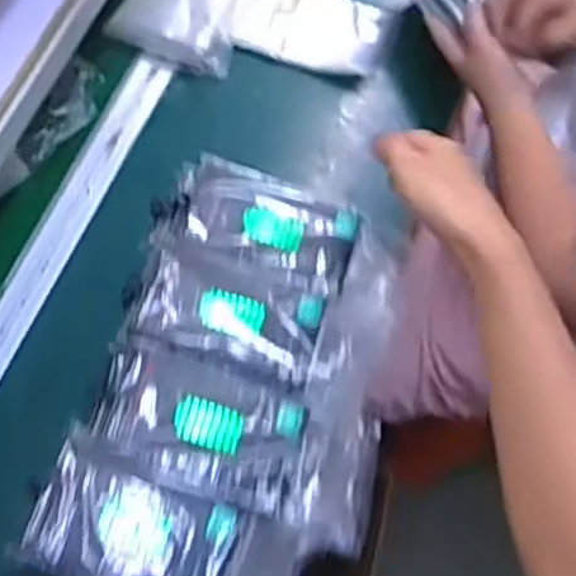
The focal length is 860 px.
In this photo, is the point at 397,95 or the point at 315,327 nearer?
the point at 315,327

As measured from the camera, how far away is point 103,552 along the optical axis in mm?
564

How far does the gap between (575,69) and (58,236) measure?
579 mm

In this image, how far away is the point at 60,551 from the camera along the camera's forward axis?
0.554m

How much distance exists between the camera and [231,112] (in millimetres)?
940

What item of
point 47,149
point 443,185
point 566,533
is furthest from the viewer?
point 47,149

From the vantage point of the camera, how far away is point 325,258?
2.233 feet

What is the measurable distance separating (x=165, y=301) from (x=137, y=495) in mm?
140

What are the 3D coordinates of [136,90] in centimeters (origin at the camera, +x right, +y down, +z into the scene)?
(-16.2, -21.1, 90.6)

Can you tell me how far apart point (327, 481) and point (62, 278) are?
0.351 metres

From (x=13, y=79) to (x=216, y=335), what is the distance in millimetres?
257

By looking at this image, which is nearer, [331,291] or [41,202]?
[331,291]

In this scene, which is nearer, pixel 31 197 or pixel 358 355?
pixel 358 355

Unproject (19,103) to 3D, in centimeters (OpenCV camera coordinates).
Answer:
(-21.2, -14.7, 65.6)

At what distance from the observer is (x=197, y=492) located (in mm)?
595

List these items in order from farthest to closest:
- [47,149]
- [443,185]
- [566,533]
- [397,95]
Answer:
[397,95] > [47,149] > [443,185] > [566,533]

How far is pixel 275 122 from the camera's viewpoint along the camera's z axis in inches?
37.23

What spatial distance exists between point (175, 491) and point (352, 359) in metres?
0.171

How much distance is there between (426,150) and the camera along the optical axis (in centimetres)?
59.8

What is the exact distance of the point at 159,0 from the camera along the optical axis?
954mm

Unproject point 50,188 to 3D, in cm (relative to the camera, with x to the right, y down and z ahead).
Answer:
(-24.6, -10.3, 86.6)

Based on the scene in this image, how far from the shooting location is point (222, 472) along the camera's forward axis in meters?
0.601

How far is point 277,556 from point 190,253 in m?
0.223
